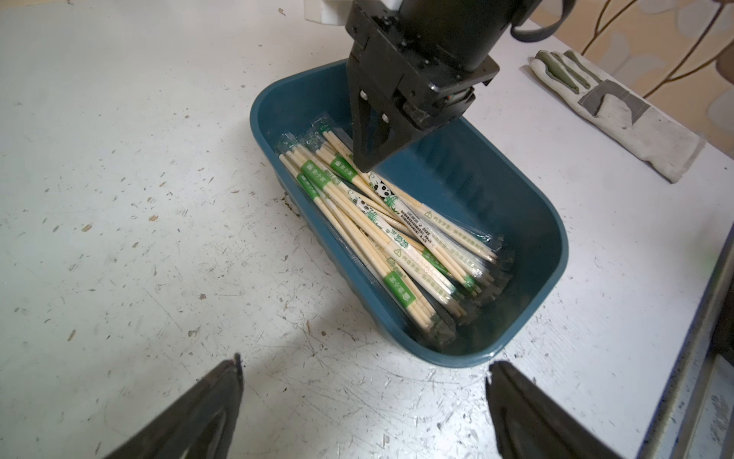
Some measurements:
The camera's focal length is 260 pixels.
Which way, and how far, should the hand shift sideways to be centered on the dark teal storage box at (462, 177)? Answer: right: 9.8 cm
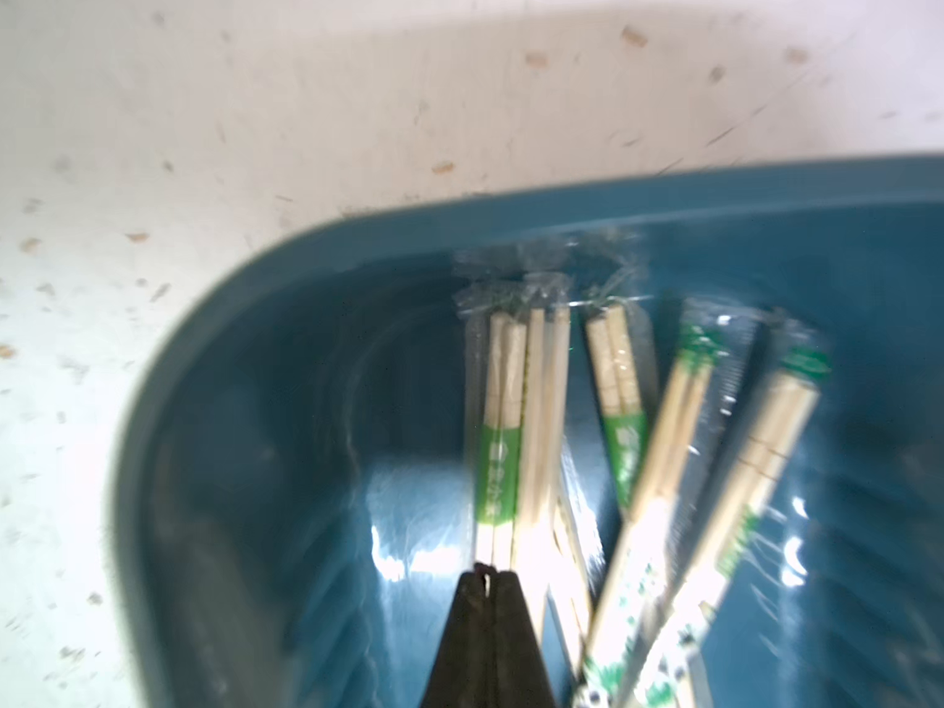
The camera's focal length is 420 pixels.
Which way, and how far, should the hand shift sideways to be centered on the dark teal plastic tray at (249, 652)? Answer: left: 5.0 cm
